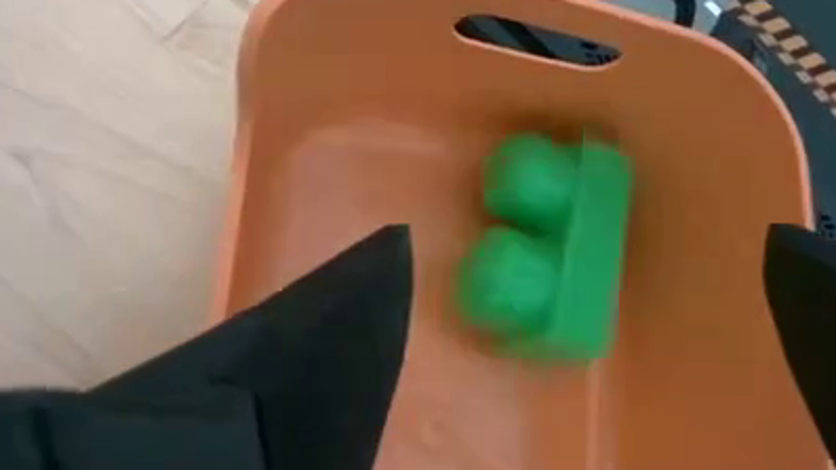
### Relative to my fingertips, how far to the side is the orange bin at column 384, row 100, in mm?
left: 50 mm

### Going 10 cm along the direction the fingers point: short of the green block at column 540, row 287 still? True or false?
false

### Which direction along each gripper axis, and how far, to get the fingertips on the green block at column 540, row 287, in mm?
left: 6 mm; down: 47 mm; forward: 62 mm

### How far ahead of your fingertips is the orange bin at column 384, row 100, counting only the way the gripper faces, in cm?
~9.3 cm

